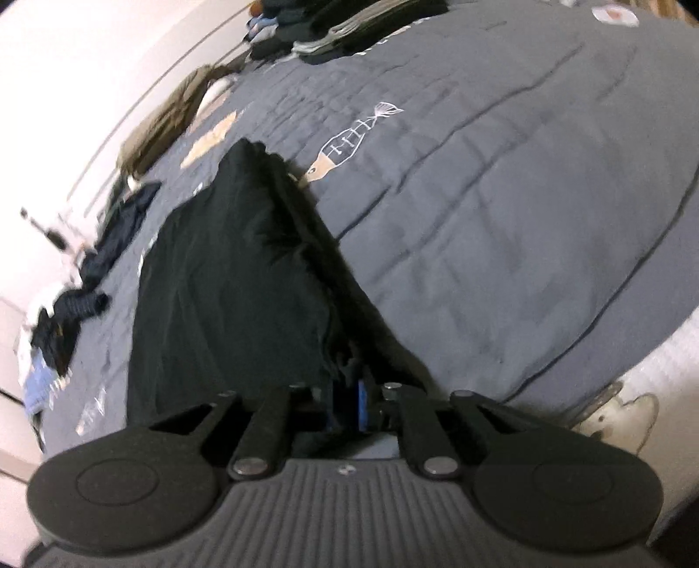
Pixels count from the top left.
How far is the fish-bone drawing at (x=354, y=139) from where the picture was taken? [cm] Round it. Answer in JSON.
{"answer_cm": 31}
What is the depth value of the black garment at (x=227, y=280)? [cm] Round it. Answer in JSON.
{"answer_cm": 21}
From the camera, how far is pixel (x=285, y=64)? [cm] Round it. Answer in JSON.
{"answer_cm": 84}
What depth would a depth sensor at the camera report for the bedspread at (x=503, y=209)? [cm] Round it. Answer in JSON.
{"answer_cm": 17}
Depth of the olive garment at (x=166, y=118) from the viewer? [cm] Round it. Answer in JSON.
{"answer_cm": 115}
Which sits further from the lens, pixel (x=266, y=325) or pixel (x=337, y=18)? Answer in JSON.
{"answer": "pixel (x=337, y=18)"}
